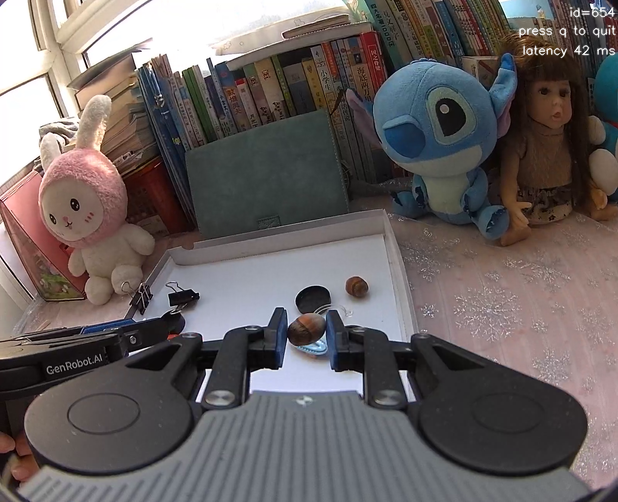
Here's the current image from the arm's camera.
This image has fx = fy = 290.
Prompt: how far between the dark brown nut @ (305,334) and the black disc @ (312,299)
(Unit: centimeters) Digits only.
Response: 13.2

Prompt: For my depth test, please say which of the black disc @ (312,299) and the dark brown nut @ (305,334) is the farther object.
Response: black disc

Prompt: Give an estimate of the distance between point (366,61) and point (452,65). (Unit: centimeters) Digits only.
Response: 13.6

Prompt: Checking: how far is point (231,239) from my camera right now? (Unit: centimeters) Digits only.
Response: 35.6

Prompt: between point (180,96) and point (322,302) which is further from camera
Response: point (180,96)

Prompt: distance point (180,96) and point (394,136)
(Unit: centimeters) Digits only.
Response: 30.5

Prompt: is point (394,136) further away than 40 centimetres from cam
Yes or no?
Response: no

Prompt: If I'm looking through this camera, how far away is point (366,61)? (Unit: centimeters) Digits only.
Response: 32.3

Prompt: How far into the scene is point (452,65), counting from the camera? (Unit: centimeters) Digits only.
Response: 32.2

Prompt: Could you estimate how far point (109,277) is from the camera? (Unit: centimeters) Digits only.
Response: 37.9

